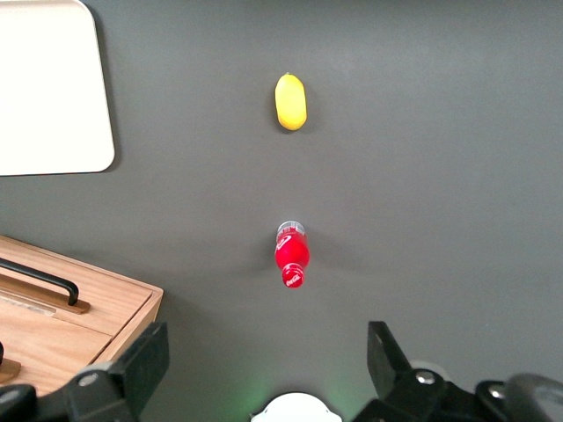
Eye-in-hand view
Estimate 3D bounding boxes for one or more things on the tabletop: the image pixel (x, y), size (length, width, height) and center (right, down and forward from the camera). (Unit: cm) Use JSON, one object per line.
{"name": "red bottle", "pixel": [292, 252], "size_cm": [4.9, 4.7, 17.0], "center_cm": [1.6, 5.4, 52.3]}

